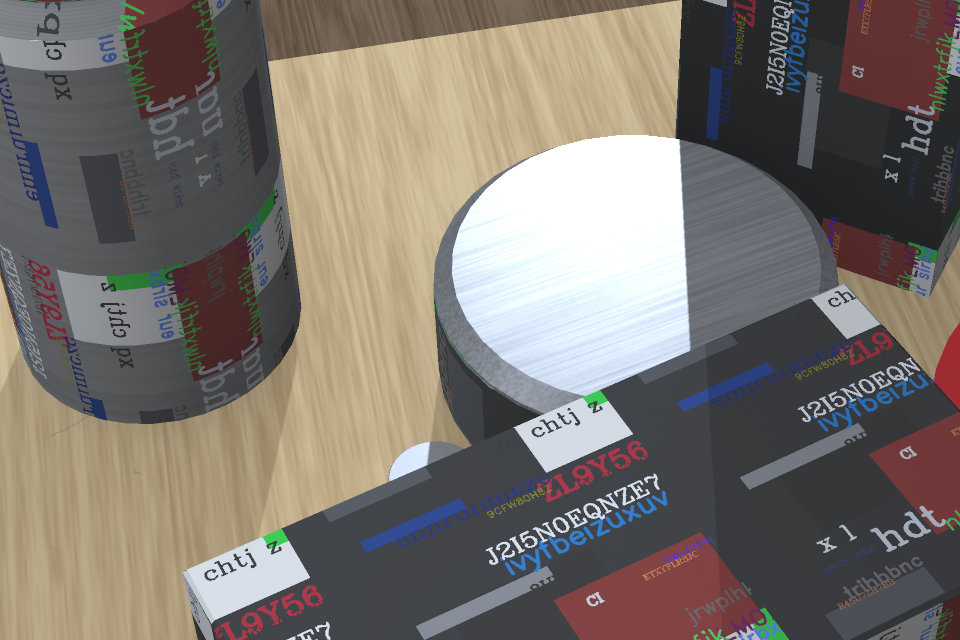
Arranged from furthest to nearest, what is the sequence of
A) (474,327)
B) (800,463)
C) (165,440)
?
(165,440), (474,327), (800,463)

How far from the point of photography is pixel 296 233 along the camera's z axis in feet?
1.653

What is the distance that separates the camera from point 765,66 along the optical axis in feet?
1.503

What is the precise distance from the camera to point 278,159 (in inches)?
17.40

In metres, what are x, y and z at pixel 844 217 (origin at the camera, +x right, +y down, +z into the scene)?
(0.082, -0.023, 0.478)

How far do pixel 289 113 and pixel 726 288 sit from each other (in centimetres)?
14.2

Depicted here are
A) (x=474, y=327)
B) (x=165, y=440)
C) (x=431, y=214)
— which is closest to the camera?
(x=474, y=327)

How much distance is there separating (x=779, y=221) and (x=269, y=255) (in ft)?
0.354

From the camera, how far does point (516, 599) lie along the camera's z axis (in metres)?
0.347

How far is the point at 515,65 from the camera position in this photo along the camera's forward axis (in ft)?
1.776

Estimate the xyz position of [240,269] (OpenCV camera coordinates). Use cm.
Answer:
(-4.9, -1.0, 43.8)

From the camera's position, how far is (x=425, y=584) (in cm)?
34.9

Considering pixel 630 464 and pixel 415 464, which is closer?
pixel 630 464

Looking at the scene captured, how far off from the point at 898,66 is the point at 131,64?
159mm

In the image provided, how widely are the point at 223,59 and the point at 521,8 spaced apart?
164.2cm

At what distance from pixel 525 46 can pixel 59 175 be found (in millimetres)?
174

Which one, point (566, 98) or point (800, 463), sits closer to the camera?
point (800, 463)

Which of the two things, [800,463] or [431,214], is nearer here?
[800,463]

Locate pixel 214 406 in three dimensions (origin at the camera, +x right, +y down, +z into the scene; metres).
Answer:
(-0.057, 0.019, 0.459)

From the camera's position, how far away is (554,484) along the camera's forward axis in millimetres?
362

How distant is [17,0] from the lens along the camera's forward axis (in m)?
0.379

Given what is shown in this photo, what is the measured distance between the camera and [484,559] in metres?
0.352

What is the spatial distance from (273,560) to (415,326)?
0.136 meters
